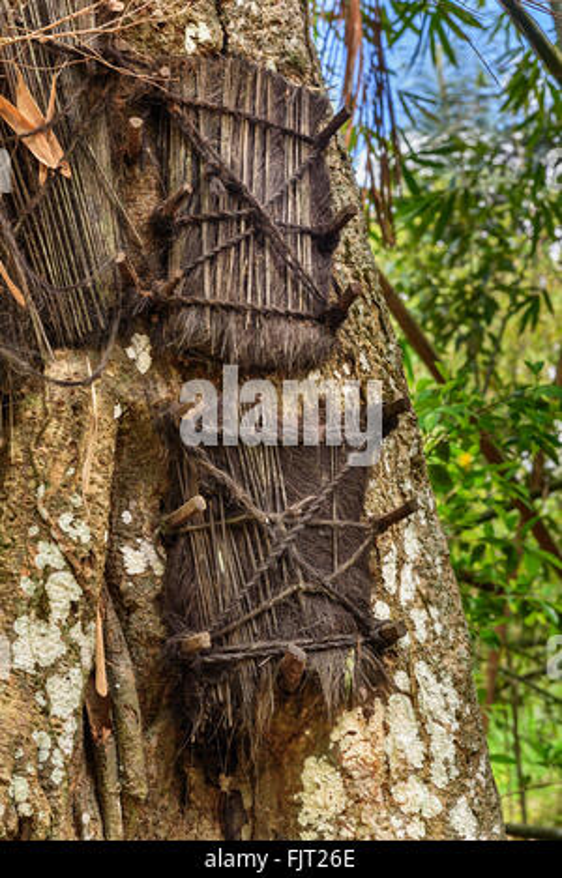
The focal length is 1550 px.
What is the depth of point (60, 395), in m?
2.503
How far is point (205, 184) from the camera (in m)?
2.660
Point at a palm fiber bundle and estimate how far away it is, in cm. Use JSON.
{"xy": [270, 581], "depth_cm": 251.2}
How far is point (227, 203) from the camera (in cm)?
266.0
